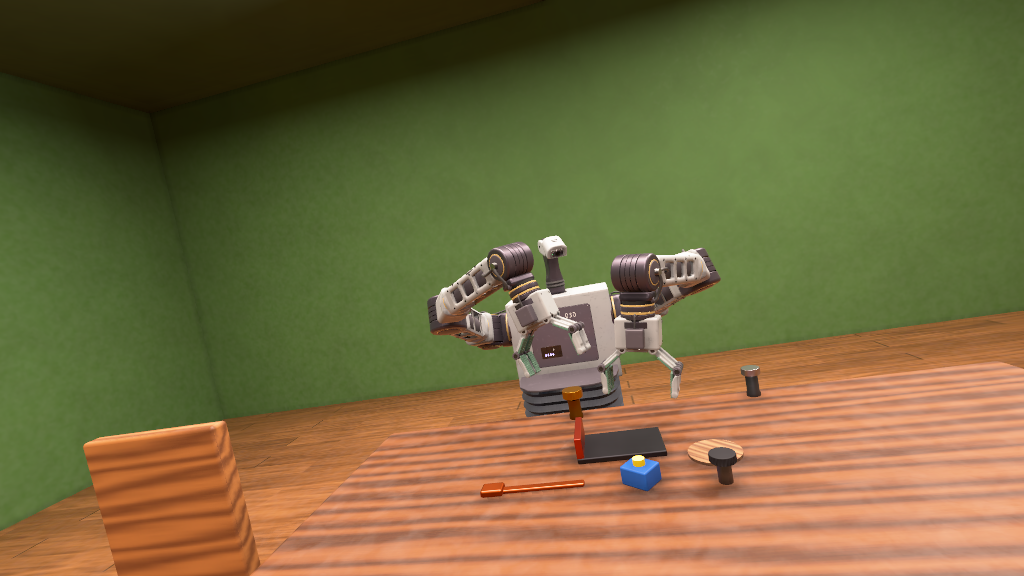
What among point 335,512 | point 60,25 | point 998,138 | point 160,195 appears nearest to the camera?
point 335,512

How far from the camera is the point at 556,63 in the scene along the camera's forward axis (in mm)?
4055

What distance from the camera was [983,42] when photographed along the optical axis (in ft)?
11.573

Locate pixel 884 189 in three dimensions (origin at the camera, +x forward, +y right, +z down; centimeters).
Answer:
(374.6, 302.4, -80.0)

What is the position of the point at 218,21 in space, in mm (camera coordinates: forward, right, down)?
(3444, -2191, -1989)

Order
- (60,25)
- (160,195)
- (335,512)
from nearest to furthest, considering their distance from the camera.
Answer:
(335,512) → (60,25) → (160,195)

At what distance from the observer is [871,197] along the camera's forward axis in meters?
3.767

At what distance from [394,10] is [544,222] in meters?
2.123

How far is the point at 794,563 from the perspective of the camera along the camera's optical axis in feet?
1.938

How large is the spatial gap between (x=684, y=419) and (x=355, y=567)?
29.40 inches

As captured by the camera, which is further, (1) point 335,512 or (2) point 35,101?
(2) point 35,101

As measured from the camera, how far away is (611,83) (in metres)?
3.999

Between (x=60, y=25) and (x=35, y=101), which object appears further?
(x=35, y=101)

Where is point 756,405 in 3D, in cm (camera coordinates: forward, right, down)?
(107.7, 57.1, 27.4)

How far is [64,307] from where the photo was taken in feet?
12.191

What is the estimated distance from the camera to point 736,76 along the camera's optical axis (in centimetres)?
383.3

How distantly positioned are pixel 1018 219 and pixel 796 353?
200.7cm

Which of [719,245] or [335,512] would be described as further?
[719,245]

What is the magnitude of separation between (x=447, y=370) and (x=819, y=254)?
11.361 ft

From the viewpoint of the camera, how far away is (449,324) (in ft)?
4.052

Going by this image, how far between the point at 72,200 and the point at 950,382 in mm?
5588

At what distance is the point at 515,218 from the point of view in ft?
13.991

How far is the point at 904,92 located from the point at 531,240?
3186 millimetres
